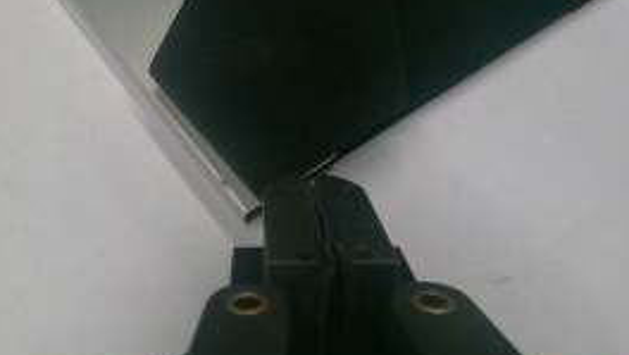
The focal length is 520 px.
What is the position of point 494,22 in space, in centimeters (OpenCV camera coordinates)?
(5.5, -4.8, 16.6)

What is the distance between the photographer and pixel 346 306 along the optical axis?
0.076 m

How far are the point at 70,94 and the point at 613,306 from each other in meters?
0.145

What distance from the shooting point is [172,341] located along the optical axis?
0.348ft

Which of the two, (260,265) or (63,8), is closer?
(260,265)

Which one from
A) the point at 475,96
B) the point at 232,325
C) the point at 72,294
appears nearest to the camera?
the point at 232,325

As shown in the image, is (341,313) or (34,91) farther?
(34,91)

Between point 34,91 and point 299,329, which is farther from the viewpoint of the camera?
point 34,91

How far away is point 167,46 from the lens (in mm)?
137

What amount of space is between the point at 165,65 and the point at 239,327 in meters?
0.093

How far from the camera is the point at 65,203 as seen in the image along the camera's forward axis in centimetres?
11.9

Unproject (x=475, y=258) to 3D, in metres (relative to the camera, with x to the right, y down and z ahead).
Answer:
(0.037, 0.019, 0.125)

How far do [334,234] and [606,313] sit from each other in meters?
0.077

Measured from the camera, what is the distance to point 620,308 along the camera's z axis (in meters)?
0.124

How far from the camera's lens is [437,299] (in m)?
0.072

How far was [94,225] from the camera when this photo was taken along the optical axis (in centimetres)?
11.7

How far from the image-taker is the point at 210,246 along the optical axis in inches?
4.64

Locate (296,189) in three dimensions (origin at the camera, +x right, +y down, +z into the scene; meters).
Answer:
(-0.004, 0.002, 0.096)

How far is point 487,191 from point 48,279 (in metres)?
0.107

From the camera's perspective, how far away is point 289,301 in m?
0.075

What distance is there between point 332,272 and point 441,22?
111mm

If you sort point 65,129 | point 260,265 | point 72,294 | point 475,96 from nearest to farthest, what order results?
point 260,265 < point 72,294 < point 65,129 < point 475,96

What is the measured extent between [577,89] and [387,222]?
7.5cm
